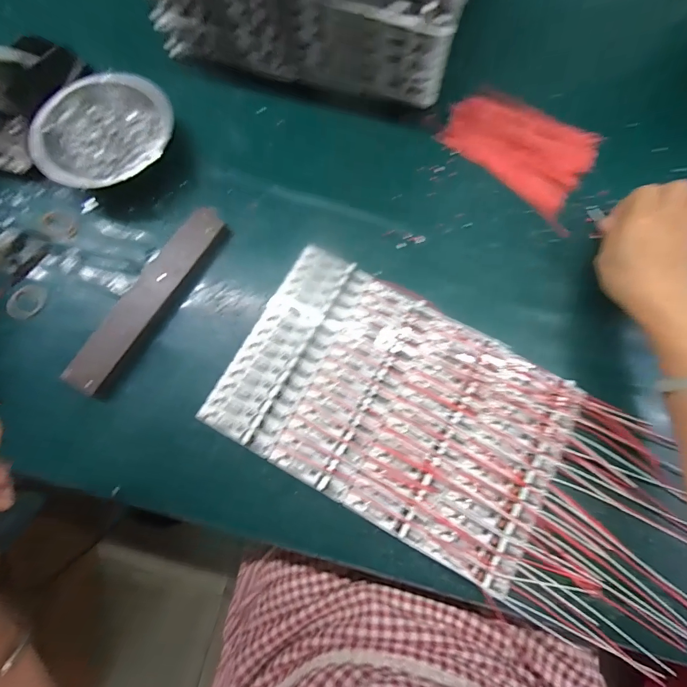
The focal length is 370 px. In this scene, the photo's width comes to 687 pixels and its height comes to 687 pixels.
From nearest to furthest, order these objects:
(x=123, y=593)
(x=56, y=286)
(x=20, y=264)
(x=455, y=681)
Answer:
(x=20, y=264)
(x=455, y=681)
(x=56, y=286)
(x=123, y=593)

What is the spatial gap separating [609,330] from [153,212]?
0.48 meters

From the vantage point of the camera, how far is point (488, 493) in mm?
312

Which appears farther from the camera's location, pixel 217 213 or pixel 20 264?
pixel 217 213

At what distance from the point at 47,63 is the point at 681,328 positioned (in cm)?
63.0

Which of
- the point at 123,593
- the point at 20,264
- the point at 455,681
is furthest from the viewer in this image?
the point at 123,593

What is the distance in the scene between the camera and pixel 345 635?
1.068 ft

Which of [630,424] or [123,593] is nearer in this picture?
[630,424]

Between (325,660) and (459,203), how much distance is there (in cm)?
45.5

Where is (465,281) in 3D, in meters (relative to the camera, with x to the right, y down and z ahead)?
(0.133, -0.067, 0.397)

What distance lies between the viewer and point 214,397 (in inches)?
13.04

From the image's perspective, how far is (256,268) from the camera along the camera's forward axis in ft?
1.21

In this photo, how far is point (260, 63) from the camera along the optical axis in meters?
0.40

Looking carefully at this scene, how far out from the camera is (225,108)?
1.330ft

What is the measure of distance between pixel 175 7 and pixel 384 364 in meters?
0.41

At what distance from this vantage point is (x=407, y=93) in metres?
0.37

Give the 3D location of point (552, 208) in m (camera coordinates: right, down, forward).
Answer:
(0.220, -0.143, 0.385)

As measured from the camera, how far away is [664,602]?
29.8cm

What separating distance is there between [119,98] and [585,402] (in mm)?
548

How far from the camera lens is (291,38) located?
0.36 meters

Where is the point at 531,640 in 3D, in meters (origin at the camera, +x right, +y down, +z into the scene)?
(0.176, 0.279, 0.343)

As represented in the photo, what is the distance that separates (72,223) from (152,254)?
0.09 m

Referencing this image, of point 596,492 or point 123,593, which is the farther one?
point 123,593
